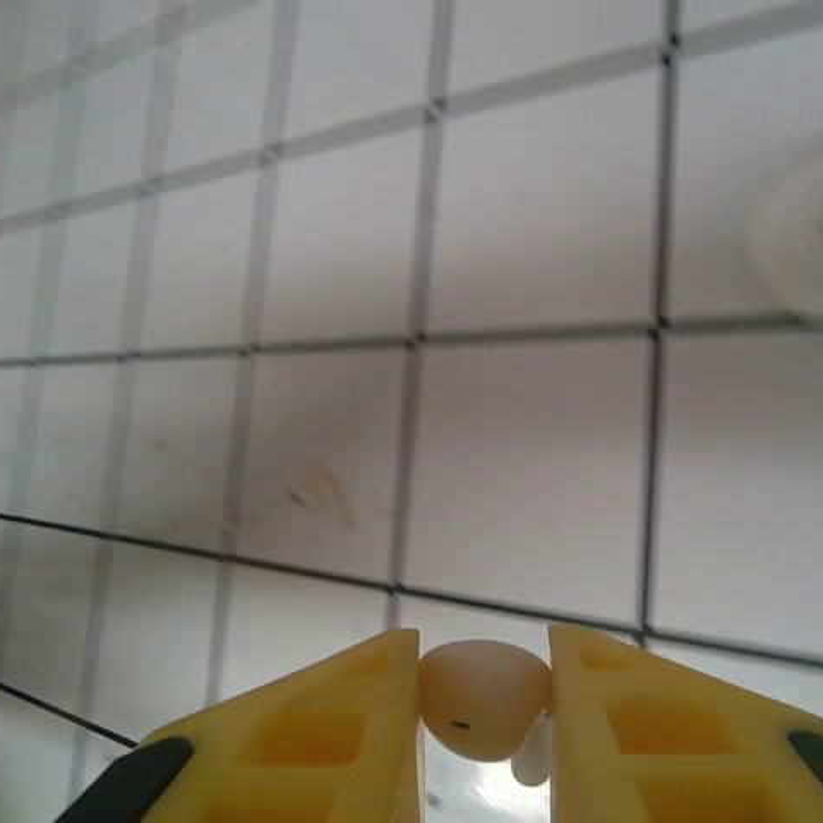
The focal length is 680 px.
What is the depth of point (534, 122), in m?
0.261
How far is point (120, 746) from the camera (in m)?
0.342
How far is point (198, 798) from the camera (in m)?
0.056
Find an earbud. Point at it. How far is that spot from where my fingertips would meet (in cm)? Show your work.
Where the fingertips would meet: at (484, 668), depth ≈ 9.3 cm
Earbud: at (474, 695), depth ≈ 8.9 cm
Forward = object depth - fingertip depth = 8.9 - 9.3 = -0.4 cm
Right of the fingertips ≈ -0.1 cm
Down from the fingertips ≈ 0.2 cm
Distance = sqrt(forward^2 + right^2 + down^2) = sqrt((-0.4)^2 + (-0.1)^2 + 0.2^2) = 0.5 cm
